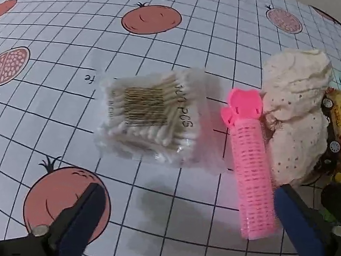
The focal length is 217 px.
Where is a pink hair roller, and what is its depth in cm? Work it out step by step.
Pixel: (251, 162)
Edges: (233, 165), (269, 161)
Apparent size = sqrt((269 - 233)^2 + (165 - 161)^2) = 36 px
Actual size: about 2.4 cm
Distance = focal length * actual size / apparent size = 217 * 2.4 / 36 = 14.5 cm
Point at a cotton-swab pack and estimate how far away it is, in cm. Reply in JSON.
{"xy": [151, 116], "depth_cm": 13.3}
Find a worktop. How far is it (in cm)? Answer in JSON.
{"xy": [154, 32], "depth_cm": 21.4}
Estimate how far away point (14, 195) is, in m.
0.118
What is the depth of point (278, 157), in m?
0.134
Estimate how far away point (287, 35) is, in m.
0.254
